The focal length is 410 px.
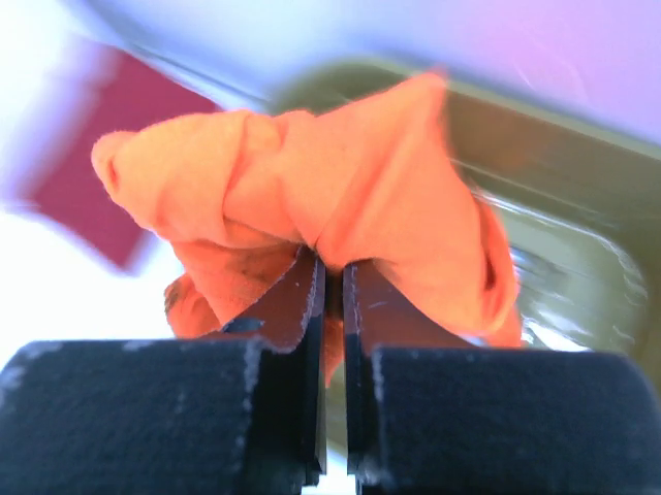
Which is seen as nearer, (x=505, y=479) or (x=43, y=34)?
(x=505, y=479)

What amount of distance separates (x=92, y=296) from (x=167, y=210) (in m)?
0.487

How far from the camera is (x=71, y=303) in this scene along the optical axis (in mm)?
528

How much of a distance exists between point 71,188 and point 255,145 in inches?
20.61

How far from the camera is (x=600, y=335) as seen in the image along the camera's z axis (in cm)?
38.6

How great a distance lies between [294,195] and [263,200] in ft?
0.035

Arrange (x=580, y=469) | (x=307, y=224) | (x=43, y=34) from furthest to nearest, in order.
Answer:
(x=43, y=34) → (x=307, y=224) → (x=580, y=469)

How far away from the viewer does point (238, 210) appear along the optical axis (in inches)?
5.21

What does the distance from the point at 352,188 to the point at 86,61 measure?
516mm

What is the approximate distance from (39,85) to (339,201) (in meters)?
0.498

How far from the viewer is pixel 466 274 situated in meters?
0.156

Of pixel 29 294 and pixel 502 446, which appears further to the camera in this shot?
pixel 29 294

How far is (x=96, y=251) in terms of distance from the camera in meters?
0.528

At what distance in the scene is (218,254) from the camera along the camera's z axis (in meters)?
0.147

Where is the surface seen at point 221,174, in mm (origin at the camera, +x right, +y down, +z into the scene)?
(-40, -21, 131)

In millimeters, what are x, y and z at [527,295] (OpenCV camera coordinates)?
(193, 60, 404)

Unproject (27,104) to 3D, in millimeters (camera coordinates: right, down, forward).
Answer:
(-363, -151, 442)

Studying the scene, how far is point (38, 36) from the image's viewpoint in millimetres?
427

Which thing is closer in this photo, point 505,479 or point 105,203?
point 505,479

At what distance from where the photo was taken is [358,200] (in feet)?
0.441

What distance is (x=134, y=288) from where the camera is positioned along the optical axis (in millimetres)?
508

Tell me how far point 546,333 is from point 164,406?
1.439 ft

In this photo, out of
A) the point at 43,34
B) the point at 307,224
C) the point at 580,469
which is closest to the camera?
the point at 580,469
